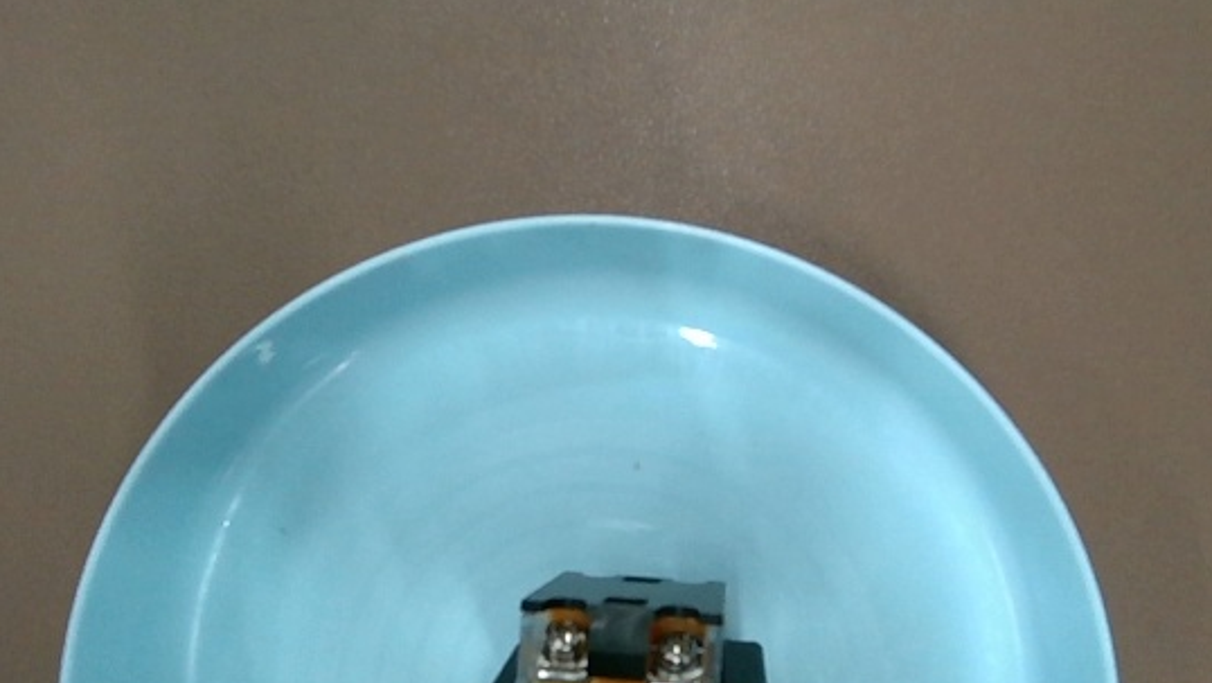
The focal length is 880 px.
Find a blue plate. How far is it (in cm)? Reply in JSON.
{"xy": [512, 404], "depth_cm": 16.3}
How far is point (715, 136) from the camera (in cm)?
16.8
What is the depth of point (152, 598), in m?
0.158
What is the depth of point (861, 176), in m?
0.169
